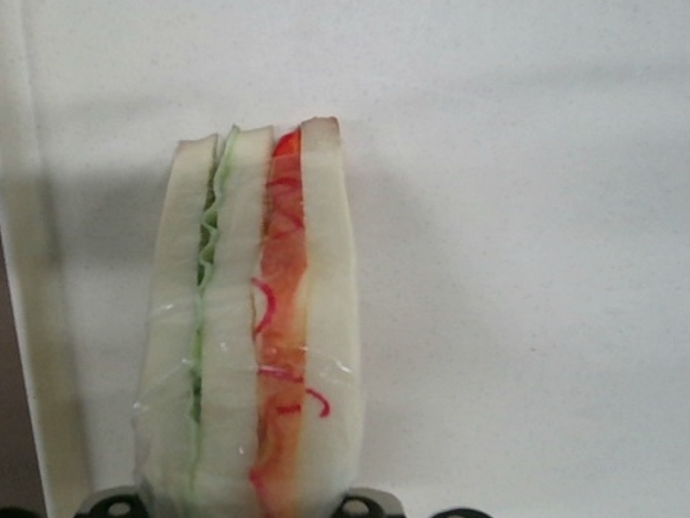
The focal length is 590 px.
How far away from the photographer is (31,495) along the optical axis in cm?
20.1

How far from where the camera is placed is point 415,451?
0.205 metres

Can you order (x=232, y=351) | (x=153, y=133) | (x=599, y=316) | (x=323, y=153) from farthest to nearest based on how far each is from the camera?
(x=599, y=316), (x=153, y=133), (x=323, y=153), (x=232, y=351)

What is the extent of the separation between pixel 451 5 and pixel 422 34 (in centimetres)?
1.1

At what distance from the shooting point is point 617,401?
0.206 meters

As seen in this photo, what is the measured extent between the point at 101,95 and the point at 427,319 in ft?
0.405

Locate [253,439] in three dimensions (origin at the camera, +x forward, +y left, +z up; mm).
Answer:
(113, 18, -35)

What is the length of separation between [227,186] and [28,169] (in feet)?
0.239

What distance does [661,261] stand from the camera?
197 millimetres

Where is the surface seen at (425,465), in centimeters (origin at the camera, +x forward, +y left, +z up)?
(20.6, -2.8, -7.2)

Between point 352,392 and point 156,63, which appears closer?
point 352,392

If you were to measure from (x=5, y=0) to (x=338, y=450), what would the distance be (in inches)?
6.11

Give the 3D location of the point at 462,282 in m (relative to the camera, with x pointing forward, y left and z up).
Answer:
(0.194, -0.037, -0.008)

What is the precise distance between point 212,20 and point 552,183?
11.4cm

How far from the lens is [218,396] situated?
11.7 cm

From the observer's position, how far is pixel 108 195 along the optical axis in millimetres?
179

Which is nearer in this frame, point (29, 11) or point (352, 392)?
point (352, 392)

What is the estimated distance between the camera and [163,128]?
176 mm

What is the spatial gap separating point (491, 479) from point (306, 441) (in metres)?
0.118

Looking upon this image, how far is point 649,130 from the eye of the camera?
188 mm

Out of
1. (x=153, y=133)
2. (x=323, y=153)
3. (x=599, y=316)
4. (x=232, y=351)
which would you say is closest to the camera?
(x=232, y=351)

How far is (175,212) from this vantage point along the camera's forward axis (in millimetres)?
147
